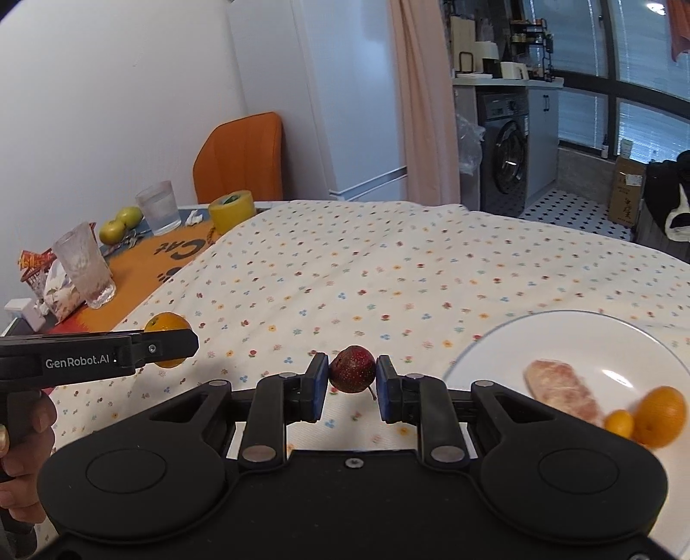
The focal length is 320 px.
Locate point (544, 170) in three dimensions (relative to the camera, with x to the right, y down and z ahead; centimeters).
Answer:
(139.8, -85.4, 197.5)

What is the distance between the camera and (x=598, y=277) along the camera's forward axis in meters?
0.280

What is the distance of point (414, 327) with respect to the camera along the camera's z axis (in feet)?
0.894

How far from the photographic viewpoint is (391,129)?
40.86 inches

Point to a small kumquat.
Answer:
(620, 424)

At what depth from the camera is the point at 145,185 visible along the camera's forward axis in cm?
103.6

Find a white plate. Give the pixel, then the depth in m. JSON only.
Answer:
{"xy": [561, 340], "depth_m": 0.196}

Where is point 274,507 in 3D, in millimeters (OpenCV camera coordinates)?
(-13, 37, 43)

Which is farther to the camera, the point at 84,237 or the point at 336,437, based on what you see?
the point at 84,237

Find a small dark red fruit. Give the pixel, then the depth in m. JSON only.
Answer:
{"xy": [352, 368], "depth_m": 0.129}

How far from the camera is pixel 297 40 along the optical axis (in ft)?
2.442

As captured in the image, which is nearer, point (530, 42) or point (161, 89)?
point (161, 89)

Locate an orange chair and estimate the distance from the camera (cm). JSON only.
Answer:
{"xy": [242, 155], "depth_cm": 107.6}

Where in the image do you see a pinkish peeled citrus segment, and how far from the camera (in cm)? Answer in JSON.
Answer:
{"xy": [565, 392], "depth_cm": 16.8}

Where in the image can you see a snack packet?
[35,263]

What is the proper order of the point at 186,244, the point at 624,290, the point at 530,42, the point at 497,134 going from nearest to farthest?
the point at 624,290 → the point at 186,244 → the point at 497,134 → the point at 530,42

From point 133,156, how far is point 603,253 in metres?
1.416

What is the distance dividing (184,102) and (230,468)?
139.3 centimetres

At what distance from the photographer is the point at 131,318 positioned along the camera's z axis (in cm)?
34.4

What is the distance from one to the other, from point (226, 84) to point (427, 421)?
1.437 meters

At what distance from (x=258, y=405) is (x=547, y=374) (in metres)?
0.194

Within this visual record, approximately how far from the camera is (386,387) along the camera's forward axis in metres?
0.101

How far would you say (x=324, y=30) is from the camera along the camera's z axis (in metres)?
0.729
